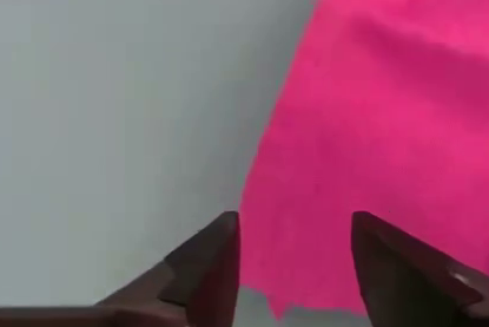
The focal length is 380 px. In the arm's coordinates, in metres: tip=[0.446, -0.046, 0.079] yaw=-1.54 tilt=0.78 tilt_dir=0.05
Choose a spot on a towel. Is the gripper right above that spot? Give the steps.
Towel: at (434, 125)
Spot straight below the gripper: (288, 261)
Offset right in the image ≈ 0.059 m
Offset up in the image ≈ 0.049 m
Image right, in the arm's axes = (cos(yaw), sin(yaw)) = (cos(-1.54), sin(-1.54)) = (0.031, -1.000)
Image up, in the arm's axes = (-sin(yaw), cos(yaw)) = (1.000, 0.031)
Move = offset right * image right + offset up * image up = 0.059 * (0.031, -1.000) + 0.049 * (1.000, 0.031) = (0.051, -0.057) m
New position = tip + move = (0.446, -0.046) + (0.051, -0.057) = (0.497, -0.103) m
Length of the move = sqrt(0.051^2 + (-0.057)^2) = 0.076 m
Lined up (within 0.02 m)? 0.076 >= 0.02, so no
